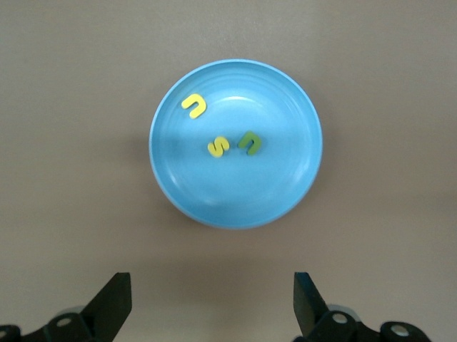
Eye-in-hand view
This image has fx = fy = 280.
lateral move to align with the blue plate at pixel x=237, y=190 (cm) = 1.8 right
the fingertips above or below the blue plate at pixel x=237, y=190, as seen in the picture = below
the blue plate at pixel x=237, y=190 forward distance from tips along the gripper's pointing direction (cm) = 18.7
